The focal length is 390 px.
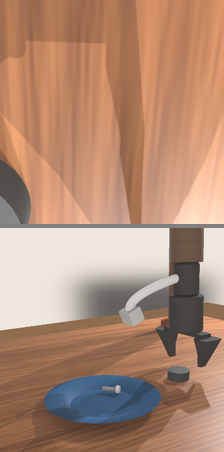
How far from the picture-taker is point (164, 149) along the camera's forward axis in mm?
105

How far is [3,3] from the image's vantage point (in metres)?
0.090

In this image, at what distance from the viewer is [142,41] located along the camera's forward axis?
0.095m

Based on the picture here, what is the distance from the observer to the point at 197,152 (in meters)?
0.106

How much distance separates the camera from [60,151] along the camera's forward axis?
4.06 inches

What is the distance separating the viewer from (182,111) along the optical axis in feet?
0.333

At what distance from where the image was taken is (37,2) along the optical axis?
9.0 cm
